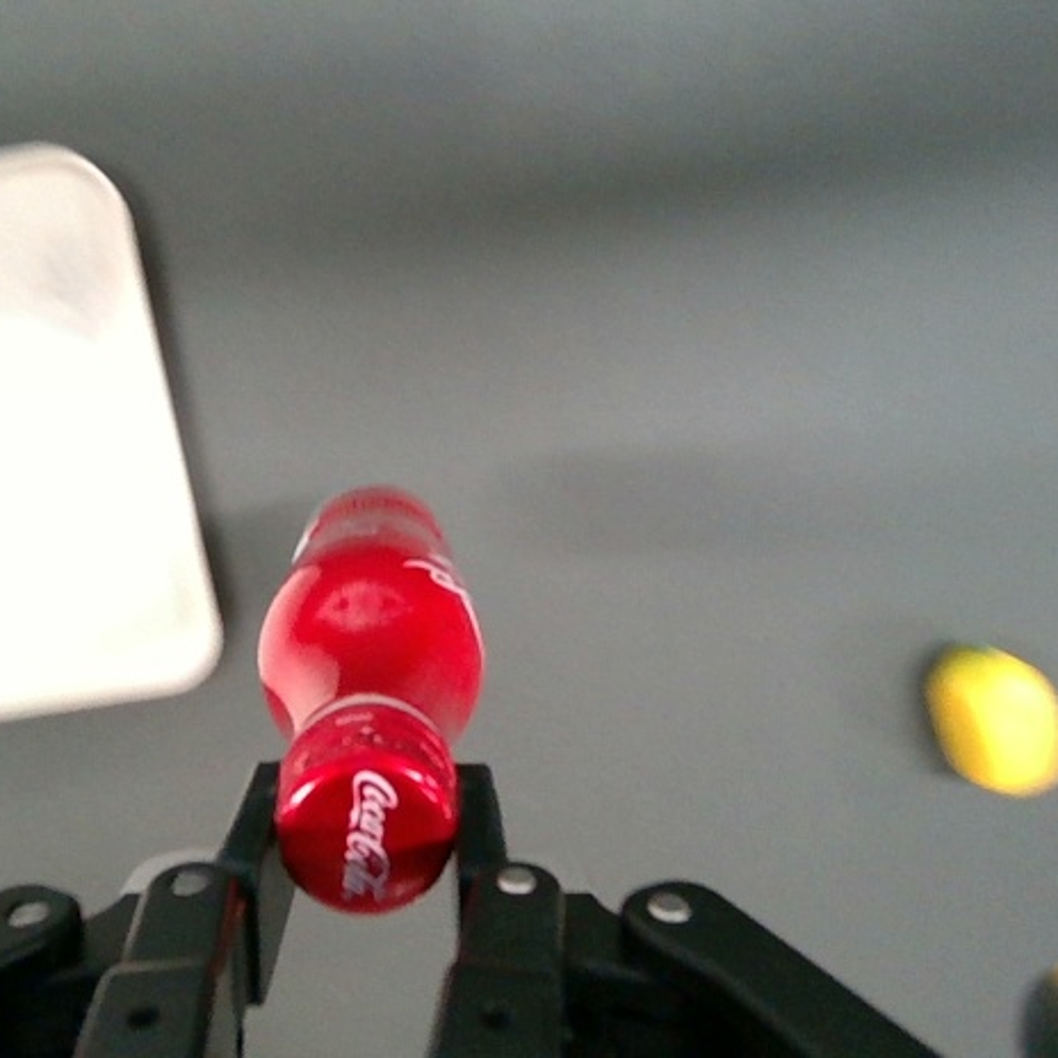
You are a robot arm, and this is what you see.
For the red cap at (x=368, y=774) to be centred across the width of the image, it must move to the right.
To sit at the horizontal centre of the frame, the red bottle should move right.
